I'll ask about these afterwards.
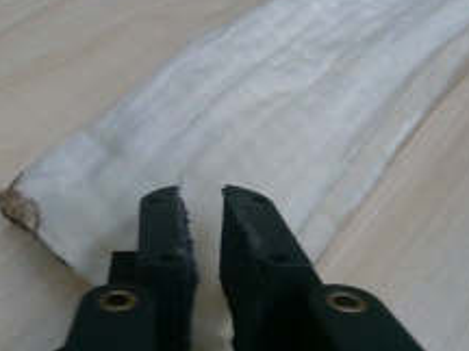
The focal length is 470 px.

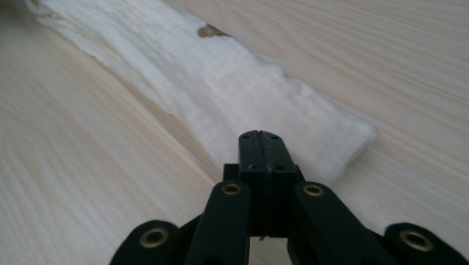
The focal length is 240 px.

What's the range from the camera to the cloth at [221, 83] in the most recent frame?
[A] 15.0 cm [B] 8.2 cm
[A]
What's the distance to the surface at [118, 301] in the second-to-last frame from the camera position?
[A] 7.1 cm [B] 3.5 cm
[A]
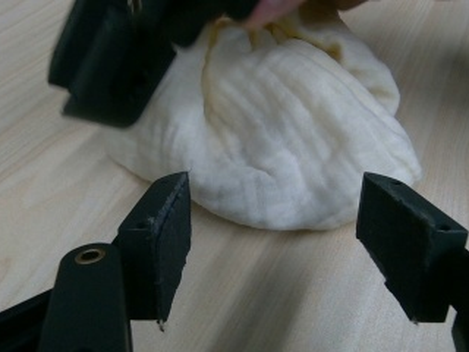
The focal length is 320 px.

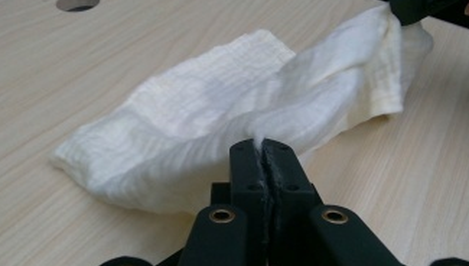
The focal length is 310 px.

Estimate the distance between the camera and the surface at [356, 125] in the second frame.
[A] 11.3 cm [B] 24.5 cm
[A]
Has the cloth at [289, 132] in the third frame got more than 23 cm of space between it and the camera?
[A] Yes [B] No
[B]
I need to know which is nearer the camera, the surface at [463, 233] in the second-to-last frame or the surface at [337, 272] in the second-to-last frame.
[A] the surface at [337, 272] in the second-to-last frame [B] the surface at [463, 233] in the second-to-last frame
[B]
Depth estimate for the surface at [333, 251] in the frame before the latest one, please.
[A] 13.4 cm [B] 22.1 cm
[A]
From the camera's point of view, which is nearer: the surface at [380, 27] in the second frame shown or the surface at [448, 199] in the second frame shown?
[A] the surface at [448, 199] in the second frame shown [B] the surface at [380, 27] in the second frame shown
[A]
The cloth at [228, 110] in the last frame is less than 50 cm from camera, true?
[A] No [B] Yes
[B]
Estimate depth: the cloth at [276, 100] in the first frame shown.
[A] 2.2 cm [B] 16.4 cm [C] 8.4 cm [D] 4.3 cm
[B]
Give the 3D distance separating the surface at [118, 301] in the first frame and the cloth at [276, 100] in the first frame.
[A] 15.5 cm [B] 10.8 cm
[B]
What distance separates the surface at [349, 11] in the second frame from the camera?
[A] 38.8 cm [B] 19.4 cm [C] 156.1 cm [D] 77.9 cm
[B]
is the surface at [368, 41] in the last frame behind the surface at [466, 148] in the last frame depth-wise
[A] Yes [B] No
[B]
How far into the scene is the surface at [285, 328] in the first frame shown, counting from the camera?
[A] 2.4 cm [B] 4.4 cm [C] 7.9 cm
[C]
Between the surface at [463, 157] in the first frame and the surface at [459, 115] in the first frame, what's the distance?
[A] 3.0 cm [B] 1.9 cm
[B]
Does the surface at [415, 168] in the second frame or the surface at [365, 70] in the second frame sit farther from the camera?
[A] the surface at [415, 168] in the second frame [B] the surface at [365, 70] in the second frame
[B]
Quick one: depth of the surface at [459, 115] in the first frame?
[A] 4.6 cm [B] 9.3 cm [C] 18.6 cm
[C]
